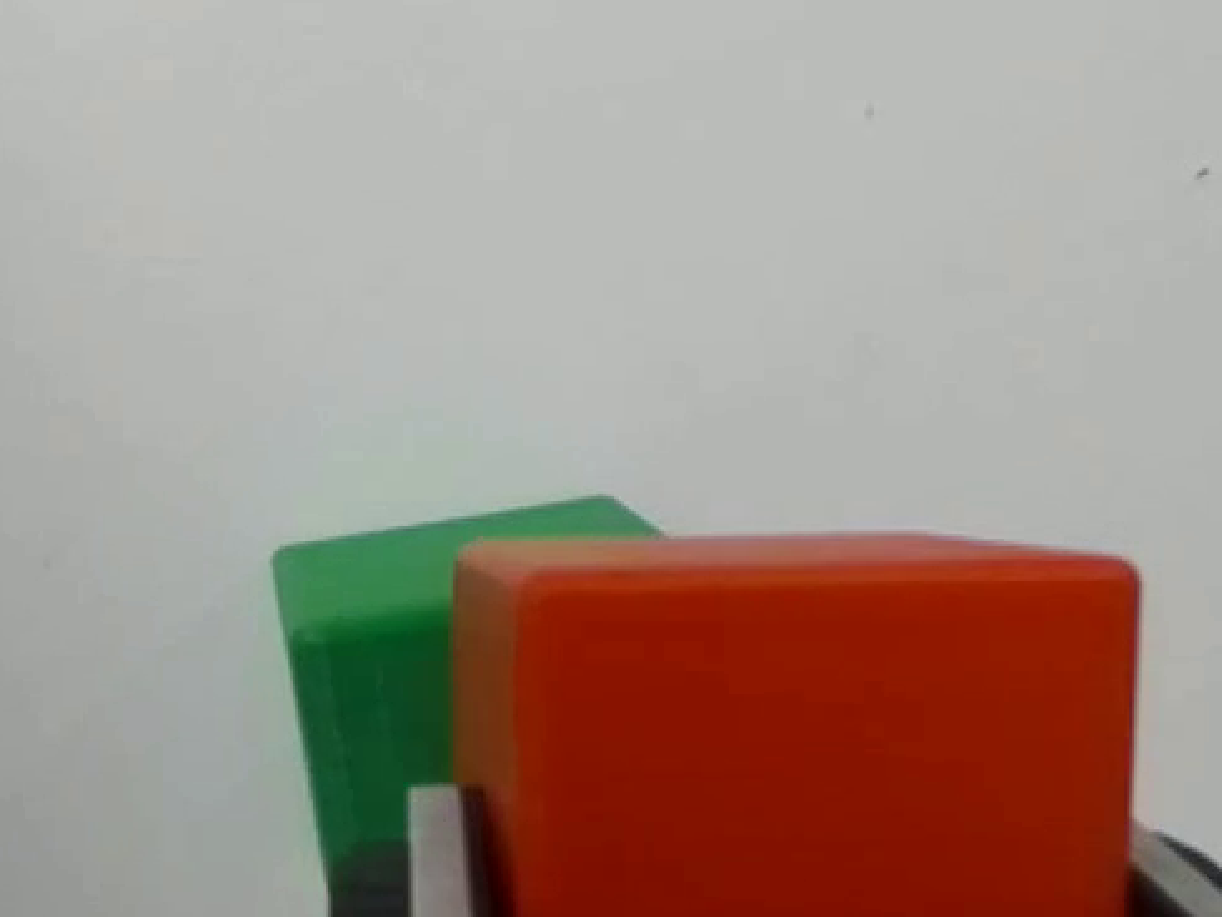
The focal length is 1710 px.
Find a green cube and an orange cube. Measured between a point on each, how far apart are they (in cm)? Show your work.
Green cube: at (359, 585), depth ~ 20.7 cm
Orange cube: at (795, 727), depth ~ 14.1 cm
Offset in the image plane ~ 4.1 cm
Depth offset = 20.7 - 14.1 = 6.6 cm
Straight-line distance = sqrt(offset in the image plane**2 + depth offset**2) = sqrt(4.1**2 + 6.6**2) = 7.8 cm
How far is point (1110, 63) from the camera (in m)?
0.233
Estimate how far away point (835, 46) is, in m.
0.228
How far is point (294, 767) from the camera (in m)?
0.246
